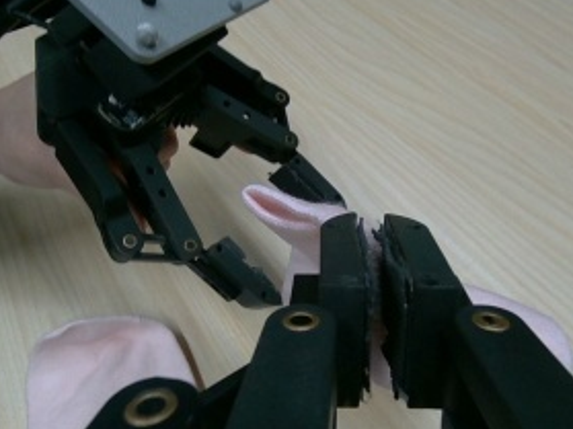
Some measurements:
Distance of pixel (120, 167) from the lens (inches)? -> 7.4 in
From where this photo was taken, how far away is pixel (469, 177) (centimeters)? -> 29.7 cm
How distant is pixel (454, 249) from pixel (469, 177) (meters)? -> 0.060 m
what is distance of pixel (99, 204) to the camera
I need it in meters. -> 0.171 m
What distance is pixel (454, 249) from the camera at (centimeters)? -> 26.6 cm
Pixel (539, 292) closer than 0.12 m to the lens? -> nope
